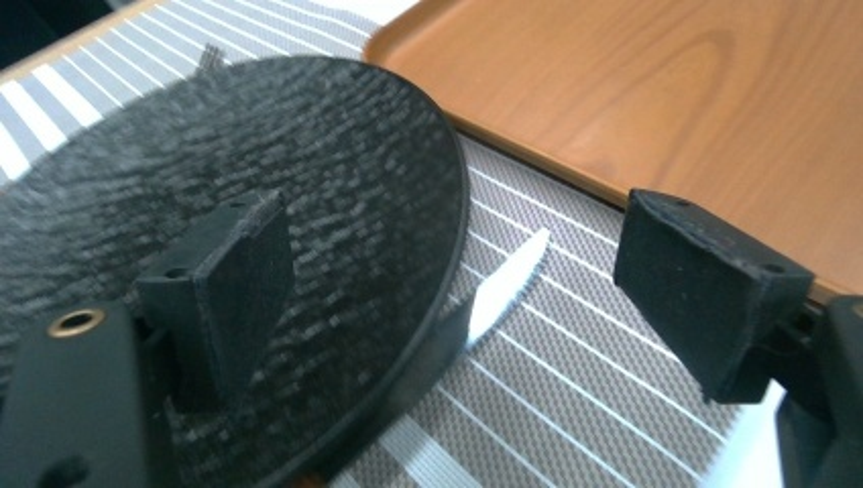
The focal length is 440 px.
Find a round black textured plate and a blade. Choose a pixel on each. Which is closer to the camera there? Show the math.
Round black textured plate: at (316, 127), depth ≈ 19.8 cm
Blade: at (501, 287), depth ≈ 15.0 cm
Comparison: 15.0 < 19.8
Closer to the camera: blade
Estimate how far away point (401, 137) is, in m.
0.177
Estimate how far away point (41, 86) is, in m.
0.300
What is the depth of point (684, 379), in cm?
12.3
